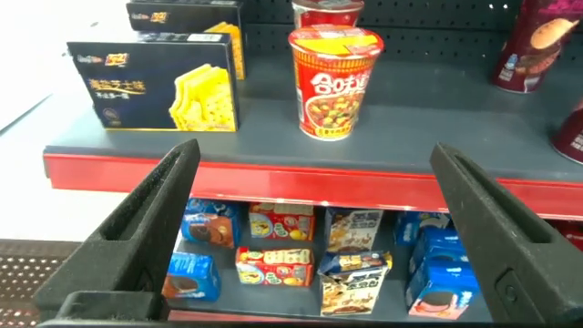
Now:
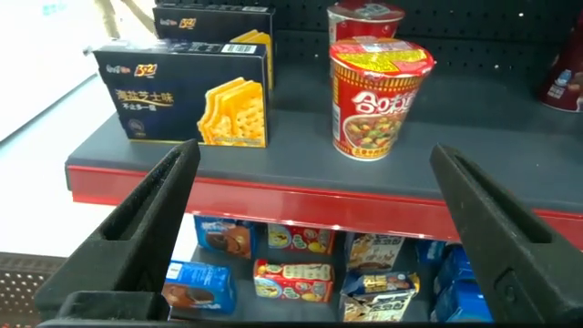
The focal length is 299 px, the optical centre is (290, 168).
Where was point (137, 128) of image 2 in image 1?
[111, 117]
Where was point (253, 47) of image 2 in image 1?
[218, 36]
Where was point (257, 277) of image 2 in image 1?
[239, 263]
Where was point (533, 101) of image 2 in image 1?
[487, 84]
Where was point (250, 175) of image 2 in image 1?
[220, 156]
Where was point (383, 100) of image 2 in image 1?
[338, 81]
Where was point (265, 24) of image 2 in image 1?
[233, 16]
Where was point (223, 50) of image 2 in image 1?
[189, 39]
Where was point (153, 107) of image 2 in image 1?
[126, 96]
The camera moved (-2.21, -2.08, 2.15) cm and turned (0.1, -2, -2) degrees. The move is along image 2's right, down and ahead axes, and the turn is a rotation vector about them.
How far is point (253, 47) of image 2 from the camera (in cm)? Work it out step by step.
Match in image 1: (218, 36)
Lens distortion: small
Without the rotation = (218, 36) rotated by (-0.1, 2, 2) degrees = (234, 35)
Disparity in x = 234 - 253 = -19 px
Pixels from centre = 234 - 290 = -56 px
Depth = (focal length * move right - pixels from centre * move ahead) / disparity = (299 * (-2.21) - (-56) * 2.15) / (-19) = (-660.79 - (-120.4)) / (-19) = -540.39 / (-19) = 28.4 cm
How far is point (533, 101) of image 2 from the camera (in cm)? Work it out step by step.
Match in image 1: (487, 84)
Lens distortion: small
Without the rotation = (487, 84) rotated by (-0.1, 2, 2) degrees = (505, 90)
Disparity in x = 505 - 533 = -28 px
Pixels from centre = 505 - 290 = 215 px
Depth = (focal length * move right - pixels from centre * move ahead) / disparity = (299 * (-2.21) - 215 * 2.15) / (-28) = (-660.79 - 462.25) / (-28) = -1123.04 / (-28) = 40.1 cm
